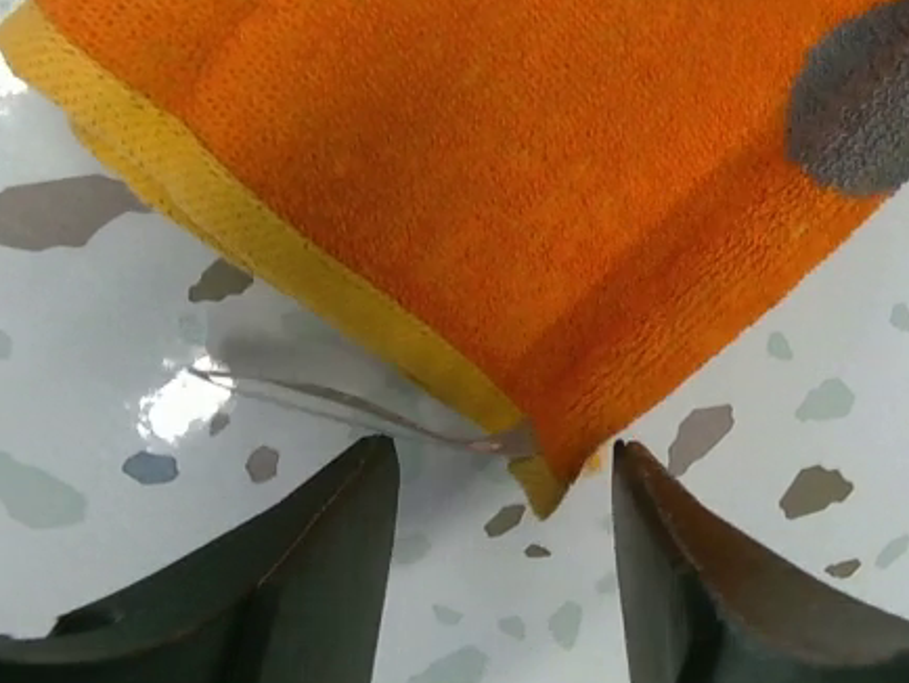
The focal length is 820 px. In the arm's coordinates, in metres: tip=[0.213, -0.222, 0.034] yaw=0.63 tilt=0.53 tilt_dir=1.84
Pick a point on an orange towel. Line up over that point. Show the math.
Orange towel: at (535, 91)
Where the gripper would land: (493, 434)
Gap right in the picture ≈ 0.008 m
Gap up in the picture ≈ 0.064 m
Picture right, in the arm's axes = (cos(yaw), sin(yaw)) = (cos(0.63), sin(0.63)) = (0.808, 0.589)
Picture up, in the arm's axes = (-sin(yaw), cos(yaw)) = (-0.589, 0.808)
Move = gap right * picture right + gap up * picture up = 0.008 * (0.808, 0.589) + 0.064 * (-0.589, 0.808) = (-0.031, 0.056) m
Goal = tip + move = (0.213, -0.222) + (-0.031, 0.056) = (0.182, -0.166) m
Length of the move = sqrt((-0.031)^2 + 0.056^2) = 0.064 m
Lined up to begin with (within 0.02 m)? 0.064 >= 0.02, so no
